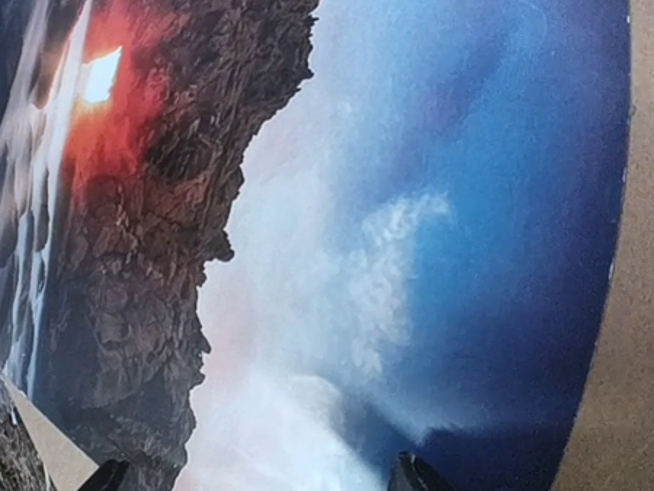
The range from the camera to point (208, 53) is 140mm.
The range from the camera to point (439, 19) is 100mm.
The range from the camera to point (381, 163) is 107mm.
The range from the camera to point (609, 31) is 80mm.
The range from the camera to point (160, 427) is 144mm.
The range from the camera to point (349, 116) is 112mm.
